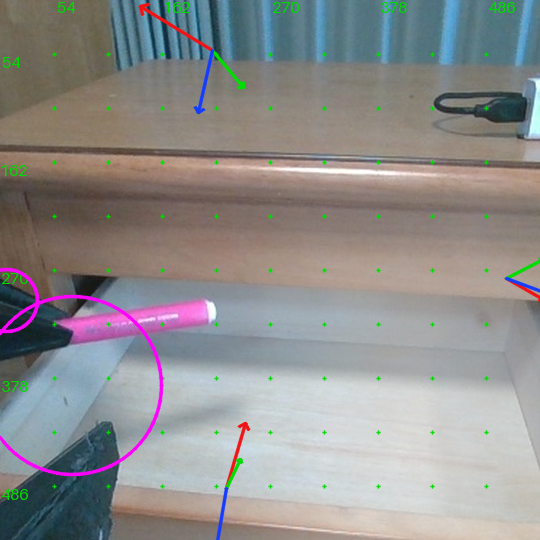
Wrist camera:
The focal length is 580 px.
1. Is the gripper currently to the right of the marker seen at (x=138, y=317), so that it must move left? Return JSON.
{"value": true}
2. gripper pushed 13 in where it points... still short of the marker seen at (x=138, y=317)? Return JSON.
{"value": false}
